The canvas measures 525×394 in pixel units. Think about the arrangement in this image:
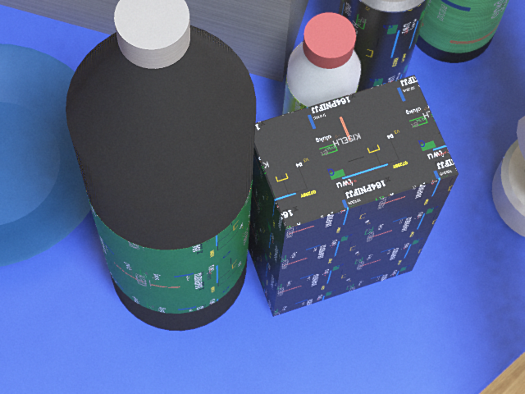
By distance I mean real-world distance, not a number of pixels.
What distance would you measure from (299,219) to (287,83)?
149 mm

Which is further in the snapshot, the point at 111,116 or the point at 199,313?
the point at 199,313

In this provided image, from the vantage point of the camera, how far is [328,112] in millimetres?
615

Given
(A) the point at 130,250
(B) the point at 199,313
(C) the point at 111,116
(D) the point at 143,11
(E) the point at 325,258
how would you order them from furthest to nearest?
(B) the point at 199,313 > (E) the point at 325,258 > (A) the point at 130,250 > (C) the point at 111,116 > (D) the point at 143,11

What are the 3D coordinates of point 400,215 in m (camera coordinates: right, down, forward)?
(0.076, 0.010, 0.636)

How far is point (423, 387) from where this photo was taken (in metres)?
0.726

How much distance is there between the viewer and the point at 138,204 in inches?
21.12

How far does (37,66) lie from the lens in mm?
782

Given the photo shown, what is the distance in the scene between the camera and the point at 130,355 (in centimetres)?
72.8

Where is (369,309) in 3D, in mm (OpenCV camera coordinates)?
(69, 72, 745)

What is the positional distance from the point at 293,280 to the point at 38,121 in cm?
22.2

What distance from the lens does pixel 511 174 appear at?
0.745 m

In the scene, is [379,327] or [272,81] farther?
[272,81]

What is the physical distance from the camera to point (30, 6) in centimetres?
80.8

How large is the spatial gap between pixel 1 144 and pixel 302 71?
219 mm

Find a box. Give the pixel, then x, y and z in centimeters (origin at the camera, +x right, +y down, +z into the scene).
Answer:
[345, 193], at (4.3, -0.2, 59.8)

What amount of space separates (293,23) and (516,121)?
6.71 inches

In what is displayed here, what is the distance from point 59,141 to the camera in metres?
0.776
